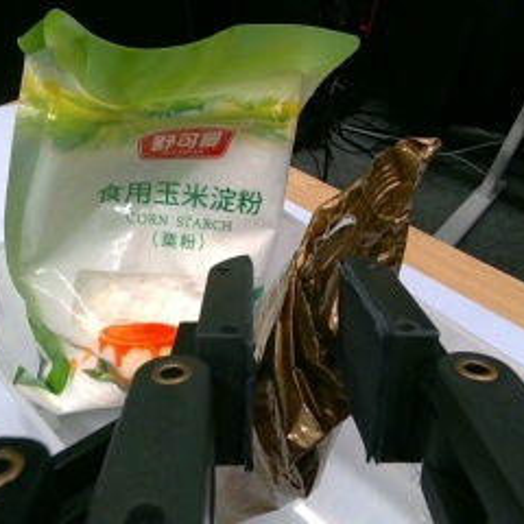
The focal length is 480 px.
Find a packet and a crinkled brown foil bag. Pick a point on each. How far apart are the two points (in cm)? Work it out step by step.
Packet: at (156, 127), depth ≈ 17.8 cm
Crinkled brown foil bag: at (359, 223), depth ≈ 10.6 cm
Gap across the image ≈ 7.3 cm
Depth gap = 17.8 − 10.6 = 7.2 cm
Distance = √(gap across the image² + depth gap²) = √(7.3² + 7.2²) = 10.3 cm
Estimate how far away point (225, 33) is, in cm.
16.9
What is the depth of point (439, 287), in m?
0.349
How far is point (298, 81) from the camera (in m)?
0.204
